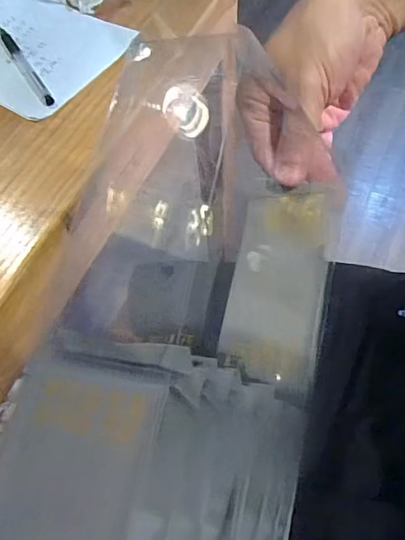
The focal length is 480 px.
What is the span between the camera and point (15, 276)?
0.35 metres

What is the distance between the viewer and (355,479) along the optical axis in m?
0.34

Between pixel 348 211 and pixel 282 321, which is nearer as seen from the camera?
pixel 282 321

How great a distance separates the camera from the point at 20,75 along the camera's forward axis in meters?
0.45

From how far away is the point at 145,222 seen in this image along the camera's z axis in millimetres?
432

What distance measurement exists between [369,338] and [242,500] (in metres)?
0.24

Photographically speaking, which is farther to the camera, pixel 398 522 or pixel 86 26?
pixel 86 26

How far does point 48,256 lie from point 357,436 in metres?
0.27

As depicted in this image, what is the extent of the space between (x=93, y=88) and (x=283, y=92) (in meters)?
0.23

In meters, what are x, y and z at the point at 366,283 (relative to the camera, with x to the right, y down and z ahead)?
(0.153, 0.013, 0.449)

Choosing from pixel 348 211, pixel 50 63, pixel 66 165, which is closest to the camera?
pixel 66 165

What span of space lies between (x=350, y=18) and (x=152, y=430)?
25.6 cm

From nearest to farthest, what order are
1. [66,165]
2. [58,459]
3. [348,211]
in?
1. [58,459]
2. [66,165]
3. [348,211]

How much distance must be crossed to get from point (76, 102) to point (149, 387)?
1.164 ft

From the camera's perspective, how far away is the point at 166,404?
0.14 metres

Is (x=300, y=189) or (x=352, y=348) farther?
(x=352, y=348)

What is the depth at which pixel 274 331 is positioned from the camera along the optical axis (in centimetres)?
27.5

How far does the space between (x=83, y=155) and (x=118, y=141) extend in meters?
0.03

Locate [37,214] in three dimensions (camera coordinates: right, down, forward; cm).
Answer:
(-13.1, -4.4, 37.8)

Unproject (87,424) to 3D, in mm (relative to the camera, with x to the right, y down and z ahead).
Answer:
(-35, 47, 150)

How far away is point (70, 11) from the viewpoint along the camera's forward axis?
50.5 cm

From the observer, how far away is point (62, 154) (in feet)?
1.32

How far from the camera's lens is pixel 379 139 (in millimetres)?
1331
